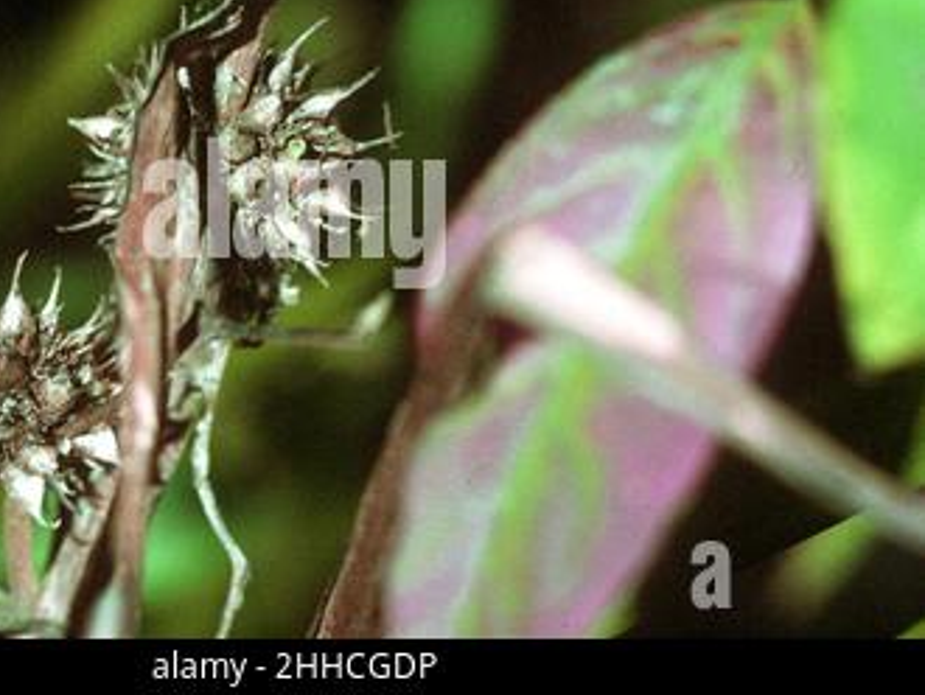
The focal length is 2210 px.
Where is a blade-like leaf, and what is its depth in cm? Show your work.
Pixel: (553, 410)
Edges: (469, 629), (761, 1)
Span in the image = √((761 - 469)² + (629 - 1)²) = 693 px
Physical span ≈ 3.3 cm
Distance from the camera = focal length × physical span / span in the image = 2210 × 3.3 / 693 = 10.5 cm
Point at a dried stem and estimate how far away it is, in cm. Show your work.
Pixel: (220, 525)
Edges: (203, 413), (231, 631)
Span in the image = √((231 - 203)² + (631 - 413)²) = 220 px
Physical span ≈ 1.2 cm
Distance from the camera = focal length × physical span / span in the image = 2210 × 1.2 / 220 = 12.1 cm
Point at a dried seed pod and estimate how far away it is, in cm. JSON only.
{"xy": [9, 399], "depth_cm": 12.6}
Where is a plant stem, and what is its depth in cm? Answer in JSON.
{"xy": [21, 556], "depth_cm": 12.3}
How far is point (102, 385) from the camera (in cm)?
12.7
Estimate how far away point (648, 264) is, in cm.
10.4
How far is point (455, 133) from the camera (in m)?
0.153
